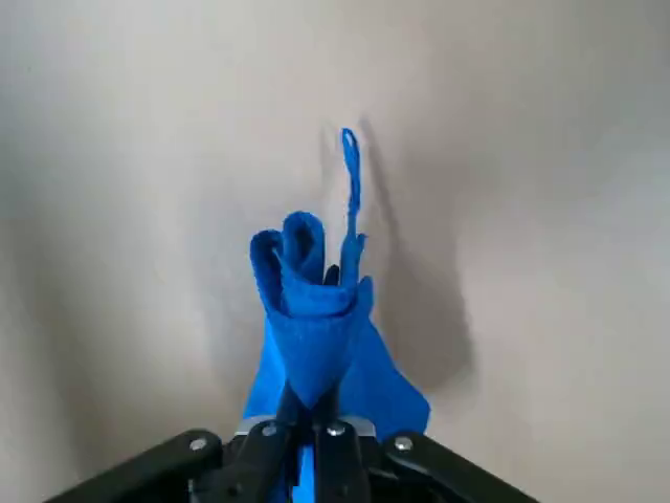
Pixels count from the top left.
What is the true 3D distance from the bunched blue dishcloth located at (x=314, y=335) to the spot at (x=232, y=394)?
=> 176 mm
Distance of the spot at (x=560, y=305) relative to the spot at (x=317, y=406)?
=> 165 mm
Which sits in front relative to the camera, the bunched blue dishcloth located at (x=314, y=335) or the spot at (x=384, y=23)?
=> the bunched blue dishcloth located at (x=314, y=335)
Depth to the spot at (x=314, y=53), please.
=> 226 mm
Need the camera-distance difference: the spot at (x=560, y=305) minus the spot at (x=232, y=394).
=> -49 mm
